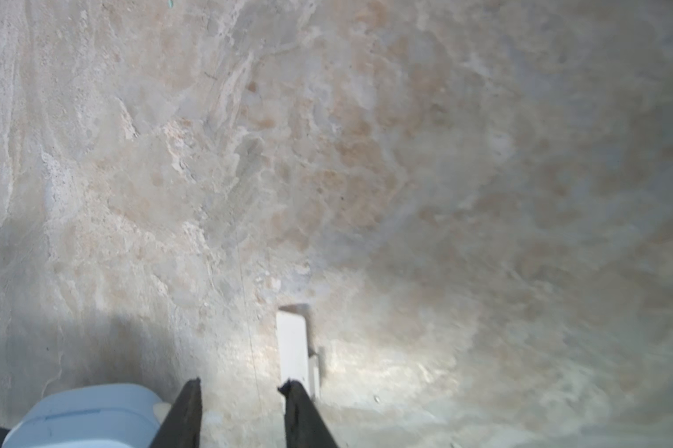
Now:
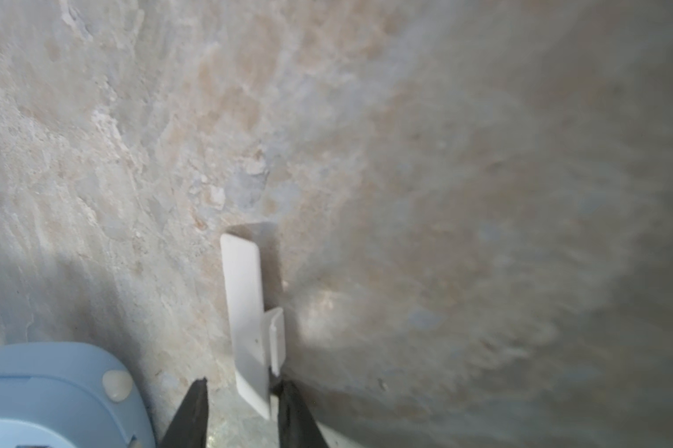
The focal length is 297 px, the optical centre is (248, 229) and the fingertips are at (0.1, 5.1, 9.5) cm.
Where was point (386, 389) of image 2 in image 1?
[379, 401]
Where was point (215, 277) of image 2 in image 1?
[268, 335]
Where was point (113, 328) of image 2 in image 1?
[162, 377]
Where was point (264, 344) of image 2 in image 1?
[309, 380]
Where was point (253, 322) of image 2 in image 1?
[302, 365]
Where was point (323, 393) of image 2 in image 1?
[339, 410]
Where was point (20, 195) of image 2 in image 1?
[85, 267]
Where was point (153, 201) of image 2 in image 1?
[224, 283]
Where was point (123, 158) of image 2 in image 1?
[204, 253]
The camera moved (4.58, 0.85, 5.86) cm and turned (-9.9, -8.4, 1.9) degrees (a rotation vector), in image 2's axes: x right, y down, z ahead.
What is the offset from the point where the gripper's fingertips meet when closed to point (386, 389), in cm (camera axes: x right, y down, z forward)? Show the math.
In image 1: (379, 401)
Lens distortion: small, but non-square pixels can throw off triangulation
Estimated depth ≈ 7.9 cm
Right of the camera ≈ 3.7 cm
Down from the camera ≈ 4.0 cm
From the fingertips = (right, down, depth) - fingertips = (3.7, 4.0, 7.9) - (0.1, 5.1, 9.5) = (3.6, -1.1, -1.6) cm
Would closing now pinch that exact spot? maybe
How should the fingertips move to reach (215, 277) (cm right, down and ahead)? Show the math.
In image 1: (268, 335)
Lens distortion: small
With the camera's turn undone = (268, 335) rotated by (9.9, 8.4, -1.9) degrees = (313, 280)
Parallax in x = 313 - 215 = 98 px
Pixels from centre = 313 - 248 = 65 px
Depth = (focal length × move right - pixels from centre × move ahead) / parallax = (297 × 4.58 - 65 × 5.86) / 98 = (1360.26 - 380.9) / 98 = 979.36 / 98 = 10.0 cm
Right of the camera = (x - centre x) × depth / focal length = (215 - 248) × 10.0 / 297 = -1.1 cm
Down from the camera = (y - centre y) × depth / focal length = (277 - 229) × 10.0 / 297 = 1.6 cm
From the fingertips = (right, down, depth) - fingertips = (-1.1, 1.6, 10.0) - (0.1, 5.1, 9.5) = (-1.2, -3.5, 0.5) cm
Would closing now pinch that exact spot? no
